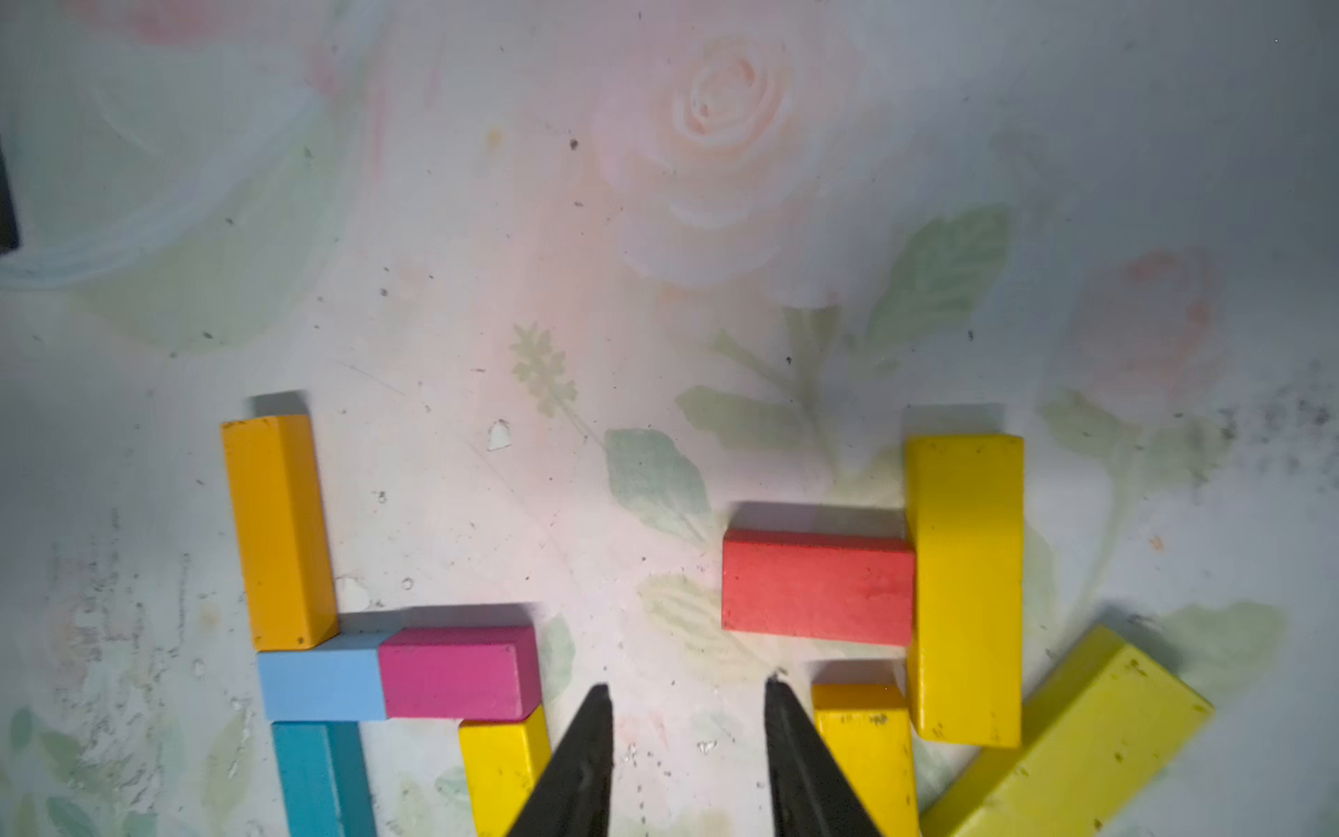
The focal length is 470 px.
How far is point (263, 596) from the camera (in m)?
0.195
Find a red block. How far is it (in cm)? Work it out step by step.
Location: (819, 589)
Opposite edges: (722, 582), (914, 593)
Size in pixels = √((914 - 722)² + (593 - 582)²) = 192 px
Real size ≈ 6.0 cm
Distance = focal length · real size / size in pixels = 470 · 6.0 / 192 = 14.7 cm
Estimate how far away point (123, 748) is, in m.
0.242
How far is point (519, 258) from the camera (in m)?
0.181
